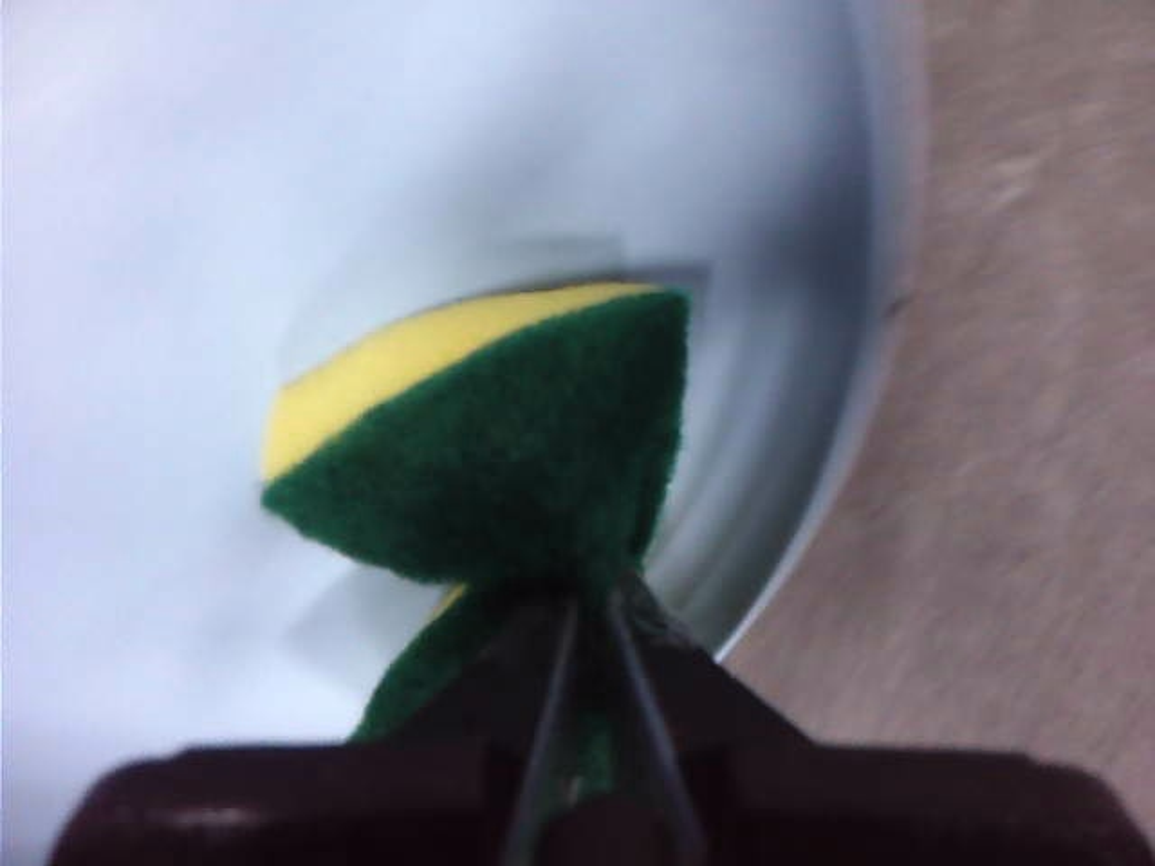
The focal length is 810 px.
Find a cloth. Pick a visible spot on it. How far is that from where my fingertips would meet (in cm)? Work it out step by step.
Where the fingertips would meet: at (591, 587), depth ≈ 13.4 cm
Cloth: at (508, 435), depth ≈ 13.5 cm
Forward = object depth − fingertip depth = 13.5 − 13.4 = 0.1 cm
Right of the fingertips ≈ -1.4 cm
Down from the fingertips ≈ -2.5 cm
Total distance = √(forward² + right² + down²) = √(0.1² + (-1.4)² + (-2.5)²) = 2.9 cm
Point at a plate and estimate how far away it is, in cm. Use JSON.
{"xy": [183, 217], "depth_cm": 16.3}
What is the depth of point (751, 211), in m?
0.184
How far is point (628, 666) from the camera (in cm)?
9.6
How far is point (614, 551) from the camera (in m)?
0.128
